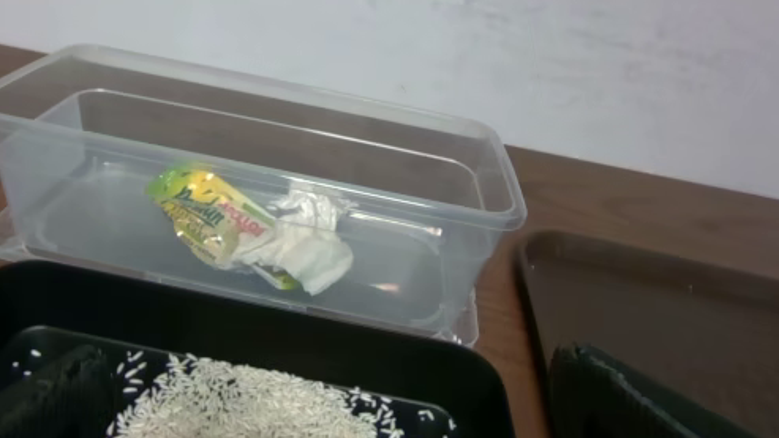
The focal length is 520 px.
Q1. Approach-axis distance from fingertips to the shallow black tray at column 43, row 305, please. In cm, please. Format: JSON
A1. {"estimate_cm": 15.3}

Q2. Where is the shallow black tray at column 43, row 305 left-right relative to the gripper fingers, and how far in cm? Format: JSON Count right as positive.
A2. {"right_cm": -15.7}

